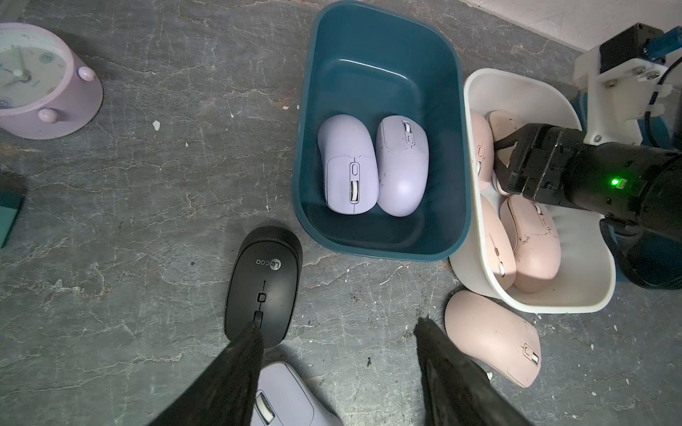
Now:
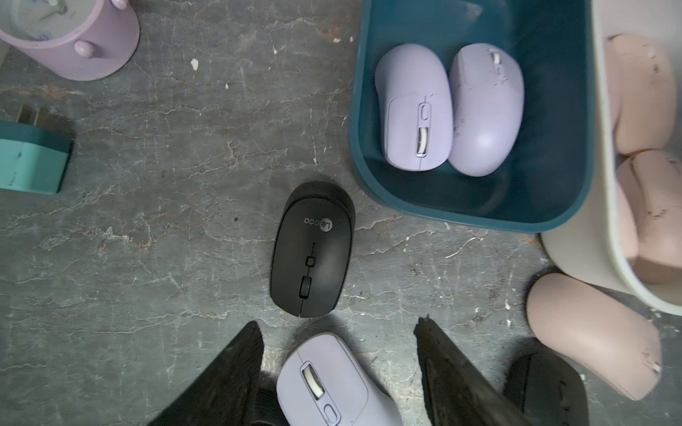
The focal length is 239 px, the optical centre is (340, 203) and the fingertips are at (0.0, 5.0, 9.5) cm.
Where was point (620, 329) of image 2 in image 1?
[506, 331]
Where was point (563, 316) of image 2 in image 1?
[469, 325]
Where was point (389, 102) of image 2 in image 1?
[328, 161]
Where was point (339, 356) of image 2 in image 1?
[289, 382]
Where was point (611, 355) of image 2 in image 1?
[501, 352]
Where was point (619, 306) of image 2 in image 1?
[506, 312]
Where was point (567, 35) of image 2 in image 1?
[452, 114]
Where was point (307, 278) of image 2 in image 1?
[259, 312]
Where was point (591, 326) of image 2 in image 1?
[487, 330]
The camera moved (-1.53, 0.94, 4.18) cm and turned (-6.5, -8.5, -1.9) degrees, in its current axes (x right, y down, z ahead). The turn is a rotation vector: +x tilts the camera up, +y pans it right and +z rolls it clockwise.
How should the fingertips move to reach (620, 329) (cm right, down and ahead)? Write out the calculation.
Same point in image 1: (506, 331)
Lens distortion: small
Without the rotation = (506, 331) rotated by (6.5, 8.5, 1.9) degrees = (548, 317)
Disparity in x = 548 − 620 = -72 px
Pixels from centre = 548 − 340 = 208 px
Depth = (focal length × move right − pixels from centre × move ahead) ÷ disparity = (239 × (-1.53) − 208 × 4.18) ÷ (-72) = (-365.67 − 869.44) ÷ (-72) = -1235.11 ÷ (-72) = 17.2 cm
Right of the camera ≈ 20.2 cm
Down from the camera ≈ 8.6 cm
From the fingertips = (right, down, depth) − fingertips = (20.2, 8.6, 17.2) − (0.0, 5.0, 9.5) = (20.2, 3.6, 7.7) cm
Is that point where the fingertips would close? no
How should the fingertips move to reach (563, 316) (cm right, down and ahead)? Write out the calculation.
Same point in image 1: (469, 325)
Lens distortion: small
Without the rotation = (469, 325) rotated by (6.5, 8.5, 1.9) degrees = (506, 307)
Disparity in x = 506 − 563 = -57 px
Pixels from centre = 506 − 340 = 166 px
Depth = (focal length × move right − pixels from centre × move ahead) ÷ disparity = (239 × (-1.53) − 166 × 4.18) ÷ (-57) = (-365.67 − 693.88) ÷ (-57) = -1059.55 ÷ (-57) = 18.6 cm
Right of the camera ≈ 17.4 cm
Down from the camera ≈ 8.3 cm
From the fingertips = (right, down, depth) − fingertips = (17.4, 8.3, 18.6) − (0.0, 5.0, 9.5) = (17.4, 3.3, 9.1) cm
Is that point where the fingertips would close? no
